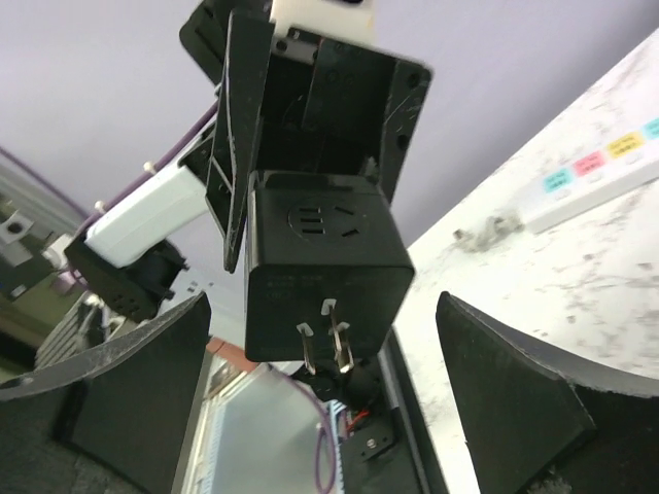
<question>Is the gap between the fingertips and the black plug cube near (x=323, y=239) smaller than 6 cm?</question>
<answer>yes</answer>
